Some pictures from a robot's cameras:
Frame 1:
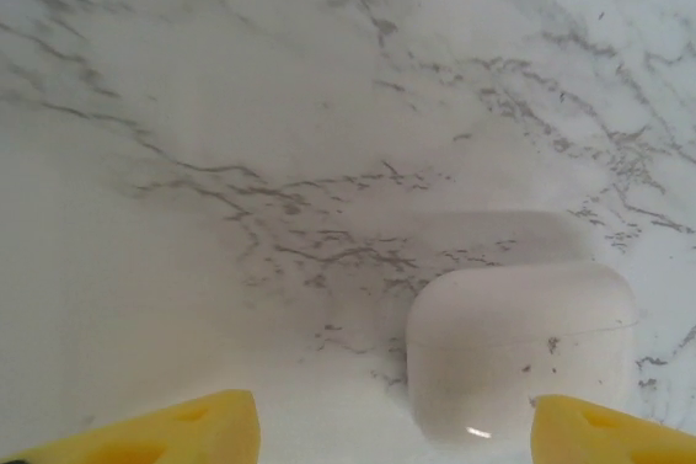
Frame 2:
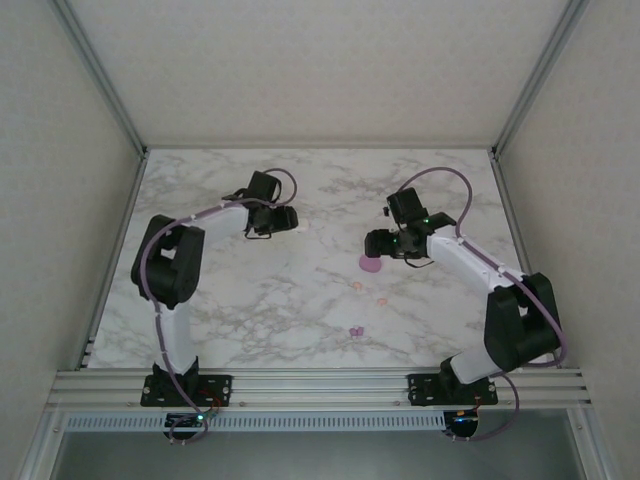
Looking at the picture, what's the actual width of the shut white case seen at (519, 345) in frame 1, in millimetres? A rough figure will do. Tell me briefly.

Looks like 39 millimeters.

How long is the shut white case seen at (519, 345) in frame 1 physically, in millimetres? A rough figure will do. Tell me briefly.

I'd guess 55 millimeters.

